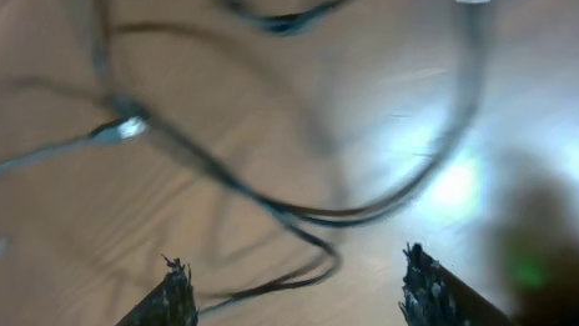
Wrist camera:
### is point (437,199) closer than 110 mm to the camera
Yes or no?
No.

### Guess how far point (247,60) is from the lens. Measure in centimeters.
Its depth is about 23.5 cm.

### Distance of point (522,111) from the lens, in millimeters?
200 mm or so.

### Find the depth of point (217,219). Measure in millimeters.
Looks like 301 mm.

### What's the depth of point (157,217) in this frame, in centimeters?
32.2 cm, roughly.

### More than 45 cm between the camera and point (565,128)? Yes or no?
No.

